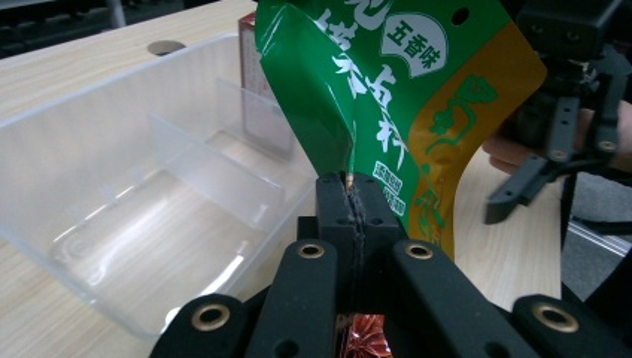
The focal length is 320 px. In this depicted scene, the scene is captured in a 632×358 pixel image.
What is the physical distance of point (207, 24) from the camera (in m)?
0.513

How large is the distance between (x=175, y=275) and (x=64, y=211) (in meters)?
0.091

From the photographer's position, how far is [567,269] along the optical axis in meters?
1.073

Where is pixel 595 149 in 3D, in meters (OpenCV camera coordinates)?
(0.161, -0.017, 0.185)

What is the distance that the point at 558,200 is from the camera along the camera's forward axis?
35.3 centimetres

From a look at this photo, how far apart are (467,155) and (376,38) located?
78mm

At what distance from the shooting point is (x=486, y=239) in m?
0.298

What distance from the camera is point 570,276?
105.6 centimetres

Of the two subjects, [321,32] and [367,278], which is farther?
[321,32]

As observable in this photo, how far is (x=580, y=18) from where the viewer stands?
181 mm

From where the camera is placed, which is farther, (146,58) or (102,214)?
(146,58)

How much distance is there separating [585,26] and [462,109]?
3.83 inches

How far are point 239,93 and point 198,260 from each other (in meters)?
0.148

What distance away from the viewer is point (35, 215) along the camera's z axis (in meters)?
0.208

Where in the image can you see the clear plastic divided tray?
[112, 170]

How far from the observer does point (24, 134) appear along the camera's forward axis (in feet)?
0.605

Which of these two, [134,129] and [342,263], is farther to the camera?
[134,129]

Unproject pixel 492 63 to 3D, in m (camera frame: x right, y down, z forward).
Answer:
(0.075, -0.049, 0.137)
